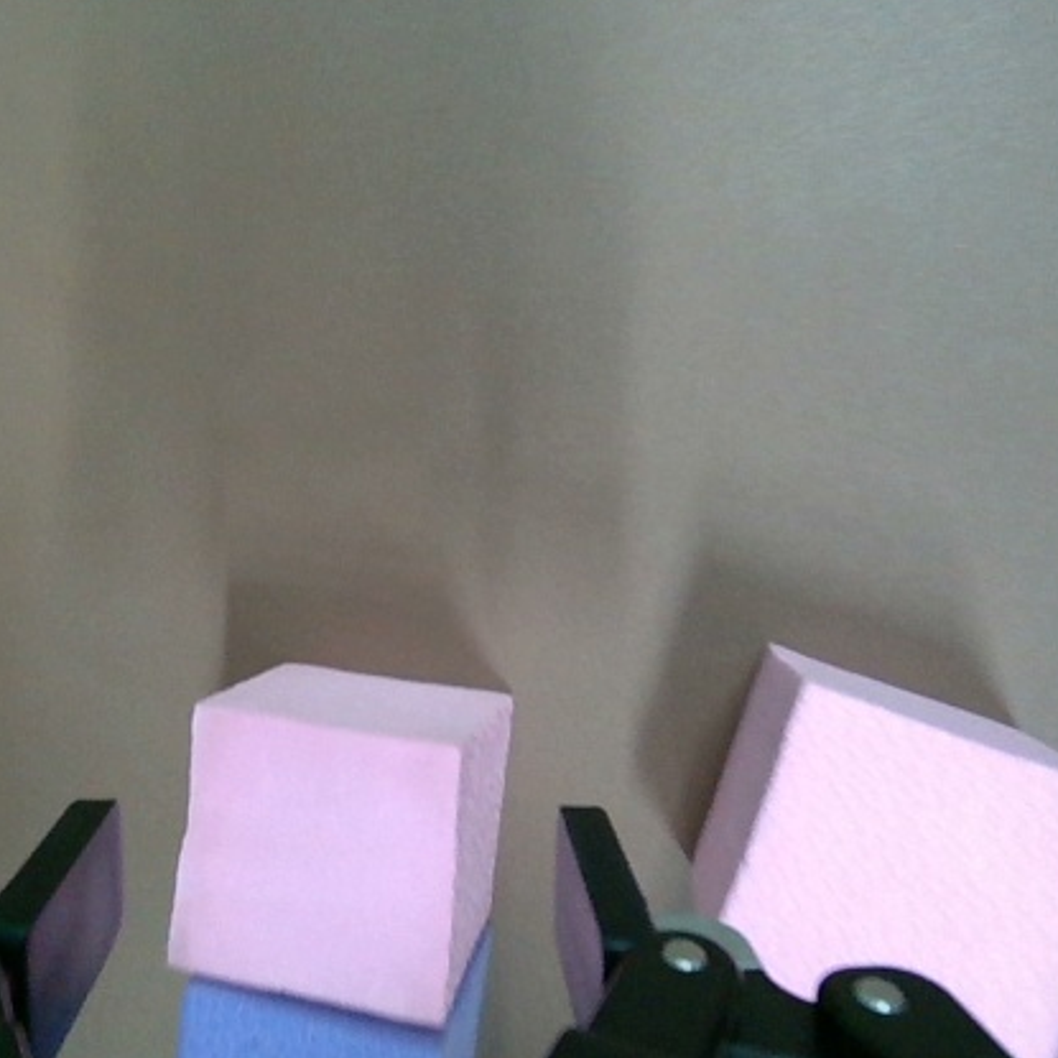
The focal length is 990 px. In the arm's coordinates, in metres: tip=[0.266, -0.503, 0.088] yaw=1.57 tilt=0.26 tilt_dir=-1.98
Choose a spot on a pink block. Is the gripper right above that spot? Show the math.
Pink block: pixel (345, 791)
Going straight down, the gripper lands at: (382, 824)
Error right in the image: about -0.007 m
Error up in the image: about 0.006 m
Image right, in the arm's axes = (cos(yaw), sin(yaw)) = (cos(1.57), sin(1.57)) = (0.001, 1.000)
Image up, in the arm's axes = (-sin(yaw), cos(yaw)) = (-1.000, 0.001)
Move = error right * image right + error up * image up = -0.007 * (0.001, 1.000) + 0.006 * (-1.000, 0.001) = (-0.006, -0.007) m
New position = tip + move = (0.266, -0.503) + (-0.006, -0.007) = (0.260, -0.510) m
Distance to move = sqrt((-0.006)^2 + (-0.007)^2) = 0.009 m
Lined up (within 0.02 m)? 0.009 < 0.02, so yes
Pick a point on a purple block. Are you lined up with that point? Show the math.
Purple block: pixel (253, 1046)
Going straight down, the gripper lands at: (382, 824)
Error right in the image: about -0.027 m
Error up in the image: about -0.045 m
Image right, in the arm's axes = (cos(yaw), sin(yaw)) = (cos(1.57), sin(1.57)) = (0.001, 1.000)
Image up, in the arm's axes = (-sin(yaw), cos(yaw)) = (-1.000, 0.001)
Move = error right * image right + error up * image up = -0.027 * (0.001, 1.000) + (-0.045) * (-1.000, 0.001) = (0.045, -0.027) m
New position = tip + move = (0.266, -0.503) + (0.045, -0.027) = (0.311, -0.530) m
Distance to move = sqrt(0.045^2 + (-0.027)^2) = 0.052 m
Lined up (within 0.02 m)? 0.052 >= 0.02, so no
